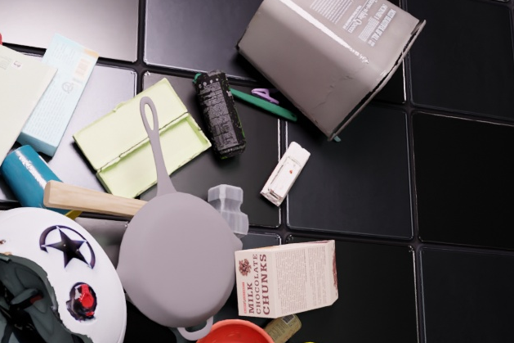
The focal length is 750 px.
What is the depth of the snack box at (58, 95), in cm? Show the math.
Edge pixels: (78, 43), (31, 146)
Real size across the line of sight ≈ 17.0 cm
Size in pixels = √((78 − 31)² + (146 − 43)²) = 113 px
Distance from the camera = focal length × real size / size in pixels = 750 × 17.0 / 113 = 112.8 cm
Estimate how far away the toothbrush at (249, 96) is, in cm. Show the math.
Edge pixels: (194, 76), (297, 118)
Real size across the line of sight ≈ 18.4 cm
Size in pixels = √((297 − 194)² + (118 − 76)²) = 111 px
Distance from the camera = focal length × real size / size in pixels = 750 × 18.4 / 111 = 124.3 cm
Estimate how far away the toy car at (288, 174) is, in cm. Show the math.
Edge pixels: (302, 146), (269, 201)
Real size across the line of sight ≈ 10.4 cm
Size in pixels = √((302 − 269)² + (201 − 146)²) = 64 px
Distance from the camera = focal length × real size / size in pixels = 750 × 10.4 / 64 = 121.9 cm
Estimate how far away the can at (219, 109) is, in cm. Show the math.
Edge pixels: (207, 72), (233, 157)
Real size across the line of sight ≈ 14.2 cm
Size in pixels = √((233 − 207)² + (157 − 72)²) = 89 px
Distance from the camera = focal length × real size / size in pixels = 750 × 14.2 / 89 = 119.7 cm
